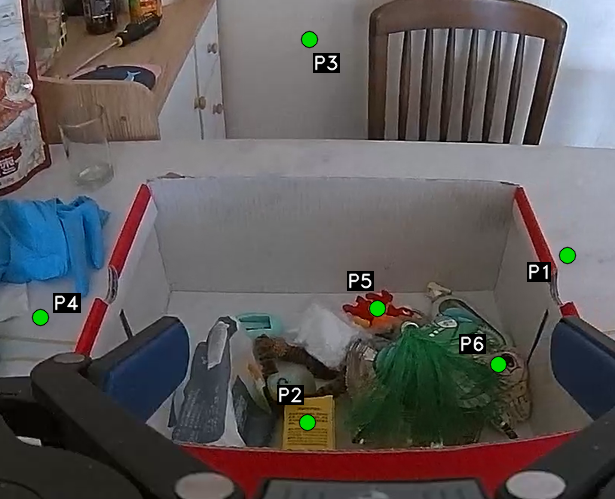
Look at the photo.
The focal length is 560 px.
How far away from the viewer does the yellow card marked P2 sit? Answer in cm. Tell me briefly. Around 33.8 centimetres.
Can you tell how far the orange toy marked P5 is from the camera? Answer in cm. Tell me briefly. Somewhere near 43.7 centimetres.
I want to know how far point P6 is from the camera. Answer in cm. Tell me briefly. 34.2 centimetres from the camera.
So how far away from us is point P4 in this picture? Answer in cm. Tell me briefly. About 44.7 centimetres.
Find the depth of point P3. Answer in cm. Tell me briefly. Maybe 122.7 centimetres.
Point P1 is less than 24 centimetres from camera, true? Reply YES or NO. NO
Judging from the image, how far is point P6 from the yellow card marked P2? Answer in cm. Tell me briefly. It comes to 12.6 centimetres.
